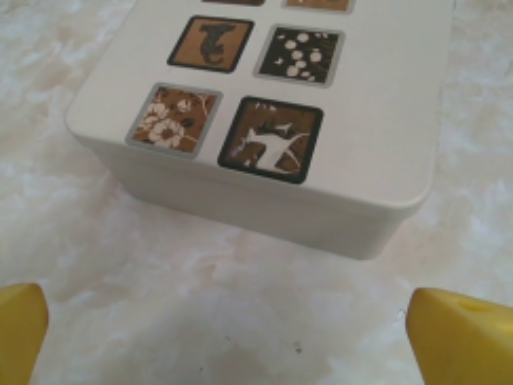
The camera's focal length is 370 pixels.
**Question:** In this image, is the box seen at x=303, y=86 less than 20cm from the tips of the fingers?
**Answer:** yes

